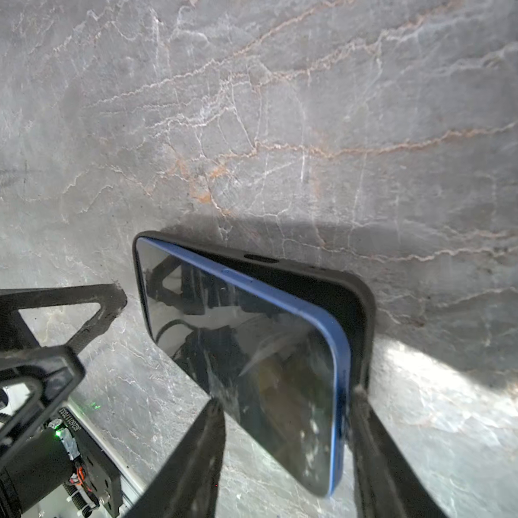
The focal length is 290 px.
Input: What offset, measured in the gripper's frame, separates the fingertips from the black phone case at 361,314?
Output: Right: 1.2 inches / up: 0.6 inches / forward: 1.1 inches.
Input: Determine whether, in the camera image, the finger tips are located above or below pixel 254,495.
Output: Above.
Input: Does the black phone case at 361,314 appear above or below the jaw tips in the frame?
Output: Above.
